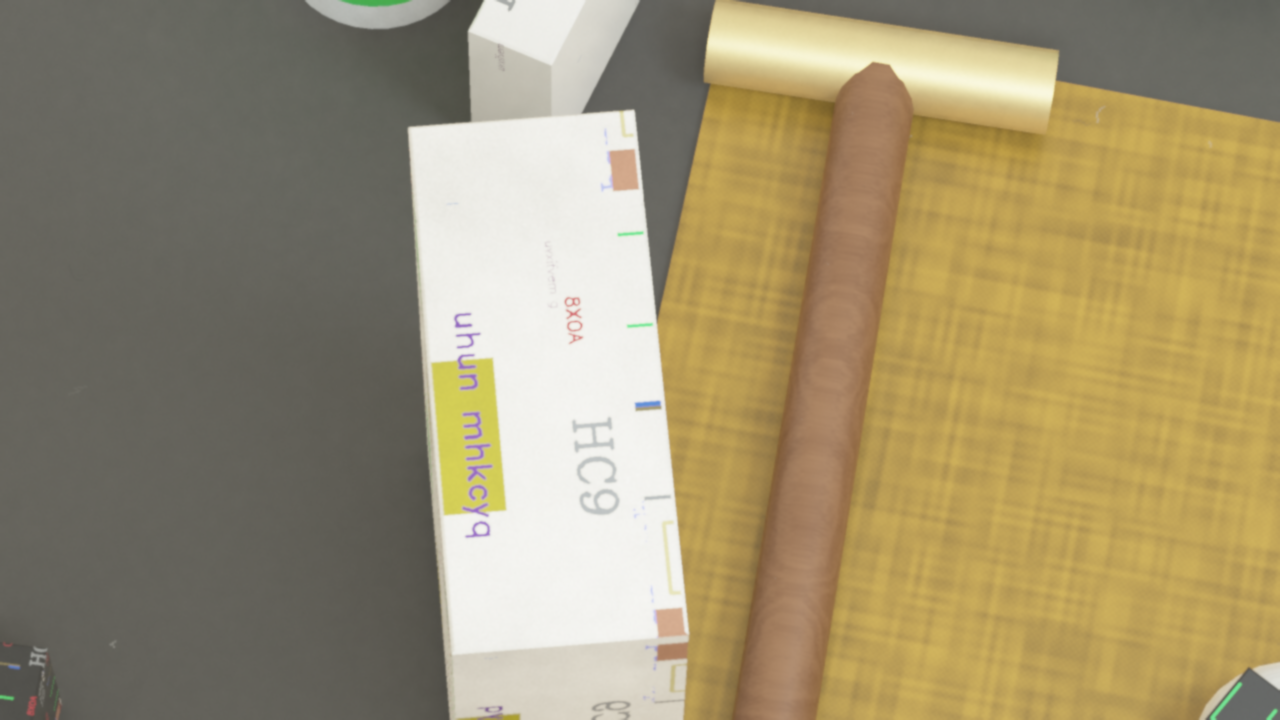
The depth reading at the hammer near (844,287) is 1.53 m.
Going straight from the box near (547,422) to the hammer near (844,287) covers 0.25 m.
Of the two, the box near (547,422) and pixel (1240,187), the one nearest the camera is the box near (547,422).
